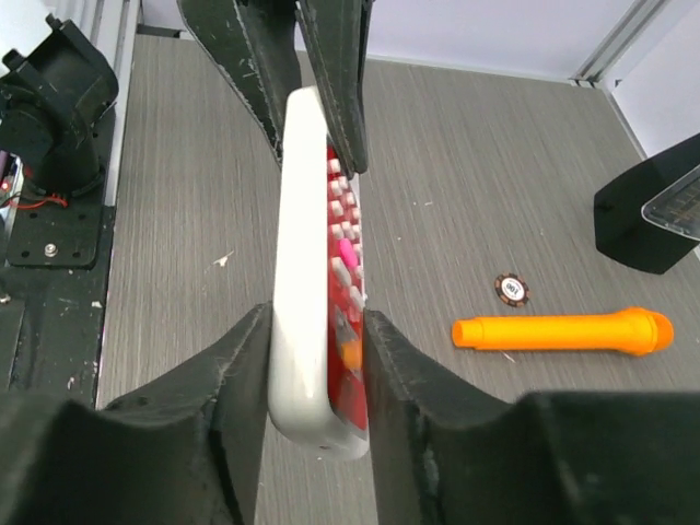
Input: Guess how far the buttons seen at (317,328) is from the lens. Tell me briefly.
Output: The depth is 13.0 centimeters.
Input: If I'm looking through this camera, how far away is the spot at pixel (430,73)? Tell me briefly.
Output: Roughly 67.8 centimeters.
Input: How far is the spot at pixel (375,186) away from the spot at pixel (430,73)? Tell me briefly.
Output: Roughly 24.1 centimeters in a straight line.
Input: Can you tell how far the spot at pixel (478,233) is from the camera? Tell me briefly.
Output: About 55.1 centimeters.
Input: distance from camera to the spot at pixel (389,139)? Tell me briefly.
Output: It's 58.9 centimeters away.
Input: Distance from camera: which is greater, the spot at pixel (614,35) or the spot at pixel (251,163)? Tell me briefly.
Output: The spot at pixel (614,35) is more distant.
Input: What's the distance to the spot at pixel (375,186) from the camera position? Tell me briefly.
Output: It's 54.4 centimeters away.
